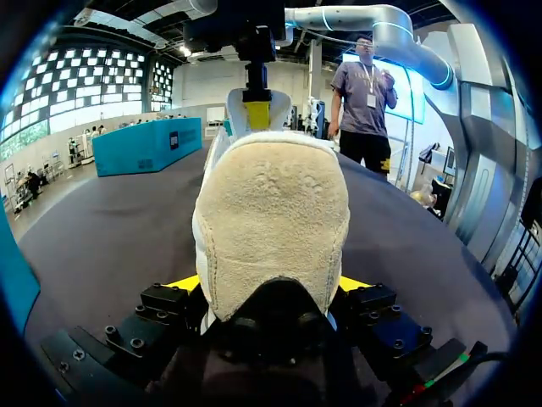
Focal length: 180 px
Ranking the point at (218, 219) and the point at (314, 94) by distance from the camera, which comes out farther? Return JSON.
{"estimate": "point at (314, 94)"}
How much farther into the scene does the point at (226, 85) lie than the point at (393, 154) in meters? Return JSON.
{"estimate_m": 2.48}
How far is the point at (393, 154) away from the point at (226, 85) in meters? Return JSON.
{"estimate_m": 5.67}
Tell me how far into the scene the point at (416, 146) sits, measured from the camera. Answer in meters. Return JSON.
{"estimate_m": 2.16}
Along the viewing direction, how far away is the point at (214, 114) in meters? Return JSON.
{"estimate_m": 5.47}
